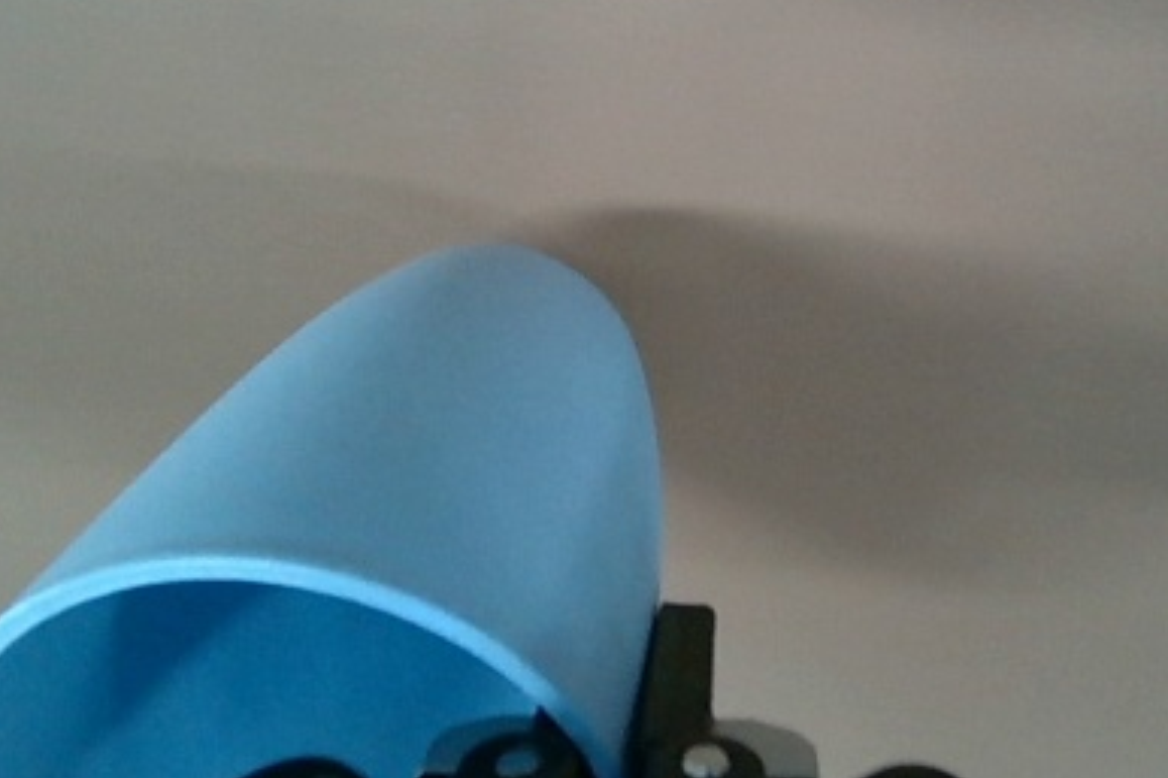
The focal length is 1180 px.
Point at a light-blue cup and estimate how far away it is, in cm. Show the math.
Pixel: (397, 546)
Edges: (67, 549), (650, 618)
Size in the image = √((650 − 67)² + (618 − 549)²) = 587 px
Physical size ≈ 6.5 cm
Distance = focal length × physical size ÷ size in the image = 1180 × 6.5 ÷ 587 = 13.1 cm
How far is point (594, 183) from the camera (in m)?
0.234
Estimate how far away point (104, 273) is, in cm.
26.4
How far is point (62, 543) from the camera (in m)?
0.304
